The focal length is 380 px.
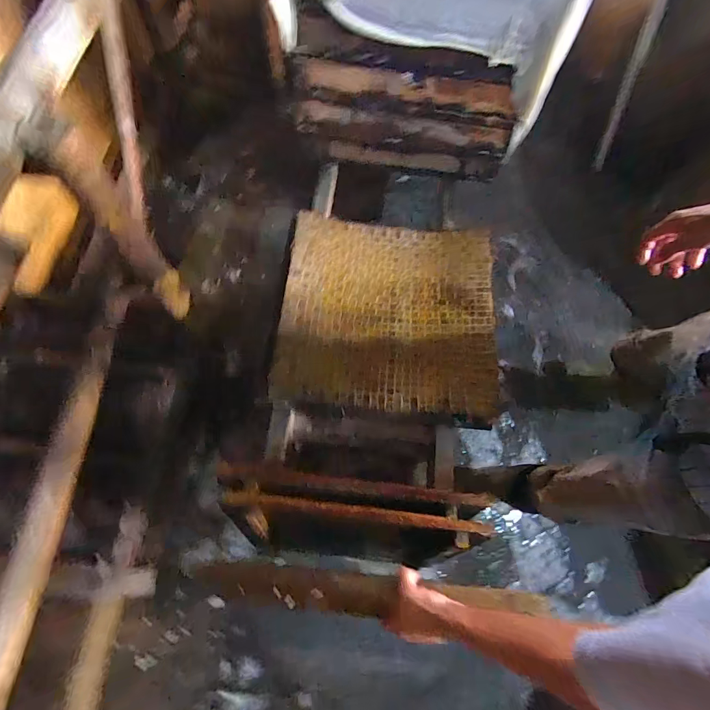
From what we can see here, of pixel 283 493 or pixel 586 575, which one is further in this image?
pixel 586 575

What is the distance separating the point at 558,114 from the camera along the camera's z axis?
65.38 inches

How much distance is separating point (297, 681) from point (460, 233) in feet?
4.05

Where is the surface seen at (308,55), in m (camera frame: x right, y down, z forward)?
(-0.103, -0.661, 0.837)

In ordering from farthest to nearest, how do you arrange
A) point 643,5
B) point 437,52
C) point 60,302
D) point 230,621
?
point 643,5 → point 230,621 → point 60,302 → point 437,52

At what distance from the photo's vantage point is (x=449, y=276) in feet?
3.05

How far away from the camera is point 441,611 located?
49.5 centimetres

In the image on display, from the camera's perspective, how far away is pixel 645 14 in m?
1.39

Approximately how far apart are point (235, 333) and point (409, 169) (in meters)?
0.69

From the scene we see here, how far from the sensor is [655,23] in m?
1.50

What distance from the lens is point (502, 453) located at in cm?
119.8

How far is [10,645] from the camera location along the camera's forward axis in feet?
1.83

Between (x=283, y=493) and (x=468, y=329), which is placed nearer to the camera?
(x=283, y=493)

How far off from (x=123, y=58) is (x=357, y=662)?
4.837 feet

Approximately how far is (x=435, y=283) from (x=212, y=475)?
2.719ft

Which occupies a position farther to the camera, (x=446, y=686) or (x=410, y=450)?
(x=446, y=686)

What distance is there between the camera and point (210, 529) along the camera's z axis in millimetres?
1083

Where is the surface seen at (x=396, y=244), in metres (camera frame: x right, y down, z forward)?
(0.106, -0.284, 0.978)

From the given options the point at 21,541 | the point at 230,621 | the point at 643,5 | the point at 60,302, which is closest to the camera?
the point at 21,541

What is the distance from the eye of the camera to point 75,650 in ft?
3.06

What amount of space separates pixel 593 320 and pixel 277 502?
4.167 ft

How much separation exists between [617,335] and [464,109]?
92.6 centimetres

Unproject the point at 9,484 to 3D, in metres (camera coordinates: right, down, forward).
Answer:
(-0.721, 0.271, 0.791)
